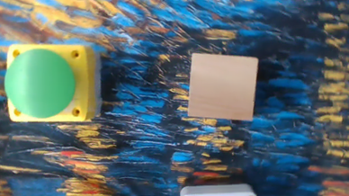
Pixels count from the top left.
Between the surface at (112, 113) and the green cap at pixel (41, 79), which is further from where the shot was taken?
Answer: The surface at (112, 113)
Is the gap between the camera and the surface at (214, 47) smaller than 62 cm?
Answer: Yes
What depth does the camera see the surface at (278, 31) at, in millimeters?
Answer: 425 mm
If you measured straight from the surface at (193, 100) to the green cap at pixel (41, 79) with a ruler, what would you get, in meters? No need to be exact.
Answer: 0.13 m
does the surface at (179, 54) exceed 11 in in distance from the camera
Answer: Yes
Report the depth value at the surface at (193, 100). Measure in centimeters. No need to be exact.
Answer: 37 cm
